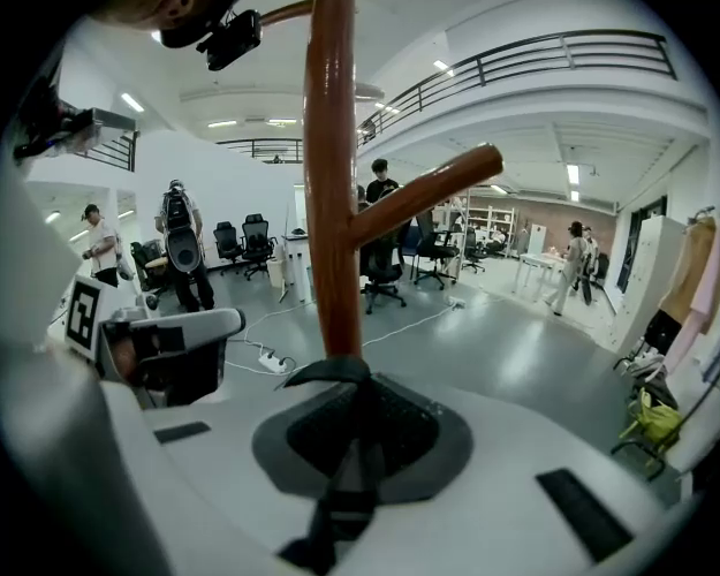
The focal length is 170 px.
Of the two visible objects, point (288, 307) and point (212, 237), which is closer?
point (288, 307)

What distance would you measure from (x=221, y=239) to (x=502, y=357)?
5113mm

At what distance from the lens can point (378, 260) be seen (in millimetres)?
1633

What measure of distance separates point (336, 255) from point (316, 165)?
5.4 centimetres

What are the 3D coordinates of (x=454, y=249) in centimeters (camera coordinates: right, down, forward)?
(132.3, -54.4, 223.2)

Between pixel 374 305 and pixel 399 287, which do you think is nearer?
pixel 374 305

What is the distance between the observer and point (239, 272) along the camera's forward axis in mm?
3309

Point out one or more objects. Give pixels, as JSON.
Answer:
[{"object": "black strap", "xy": [335, 507]}]

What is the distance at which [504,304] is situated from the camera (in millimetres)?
2072

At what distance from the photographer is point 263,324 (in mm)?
1695

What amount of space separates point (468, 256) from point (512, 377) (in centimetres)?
362.4

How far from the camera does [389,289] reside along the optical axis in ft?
7.323

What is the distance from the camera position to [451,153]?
9.921 feet

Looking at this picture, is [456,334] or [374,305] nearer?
[456,334]

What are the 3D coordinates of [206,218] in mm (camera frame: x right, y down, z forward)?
(-3556, -1614, 3133)

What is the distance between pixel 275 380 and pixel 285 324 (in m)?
0.720

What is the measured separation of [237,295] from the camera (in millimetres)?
2333

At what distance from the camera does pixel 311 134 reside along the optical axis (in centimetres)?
8.0
